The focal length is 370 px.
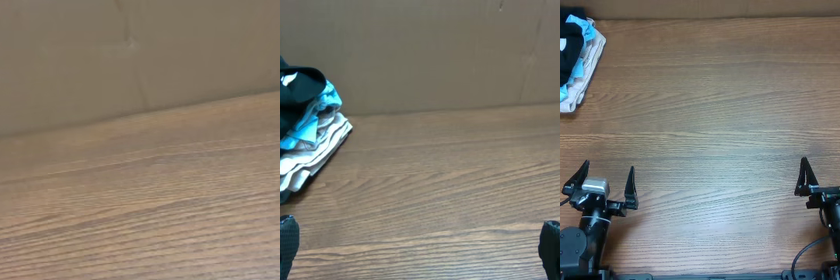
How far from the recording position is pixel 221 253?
1.095 feet

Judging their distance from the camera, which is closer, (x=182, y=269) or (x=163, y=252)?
(x=182, y=269)

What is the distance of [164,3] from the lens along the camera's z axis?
1.784 ft

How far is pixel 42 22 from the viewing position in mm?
577

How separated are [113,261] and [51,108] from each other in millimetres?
377

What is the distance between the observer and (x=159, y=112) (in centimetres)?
64.0

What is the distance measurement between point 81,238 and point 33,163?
8.86 inches

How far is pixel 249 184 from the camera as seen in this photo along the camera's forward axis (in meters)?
0.407

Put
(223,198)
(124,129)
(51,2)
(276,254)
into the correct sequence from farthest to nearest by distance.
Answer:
1. (124,129)
2. (51,2)
3. (223,198)
4. (276,254)

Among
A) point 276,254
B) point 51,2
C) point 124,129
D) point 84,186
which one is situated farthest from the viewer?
point 124,129

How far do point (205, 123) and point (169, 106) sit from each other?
10.2 cm

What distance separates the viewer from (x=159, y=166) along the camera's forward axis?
487 mm

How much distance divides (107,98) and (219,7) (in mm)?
239

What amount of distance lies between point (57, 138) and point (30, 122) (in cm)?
7.9

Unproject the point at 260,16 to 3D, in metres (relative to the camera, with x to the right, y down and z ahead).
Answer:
(0.181, -0.186, 0.540)

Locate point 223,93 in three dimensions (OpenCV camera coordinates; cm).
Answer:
(14.2, -7.8, 61.8)

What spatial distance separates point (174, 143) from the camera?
0.530 meters

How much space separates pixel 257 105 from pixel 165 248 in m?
0.310

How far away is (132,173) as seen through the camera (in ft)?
1.600

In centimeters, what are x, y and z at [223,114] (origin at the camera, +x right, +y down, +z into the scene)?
(13.1, -4.0, 57.1)

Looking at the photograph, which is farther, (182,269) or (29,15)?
(29,15)

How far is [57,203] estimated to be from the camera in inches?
18.59
